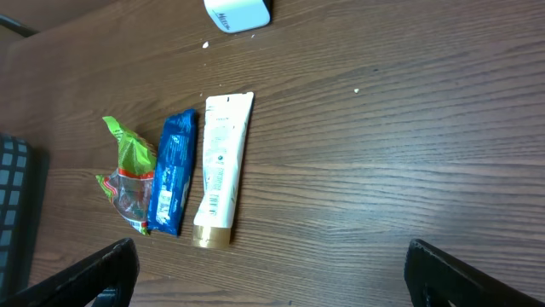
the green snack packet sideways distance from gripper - left 20.9 centimeters
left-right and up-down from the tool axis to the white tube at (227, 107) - left 6.3 centimeters and down 3.5 centimeters
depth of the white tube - 39.8 centimeters
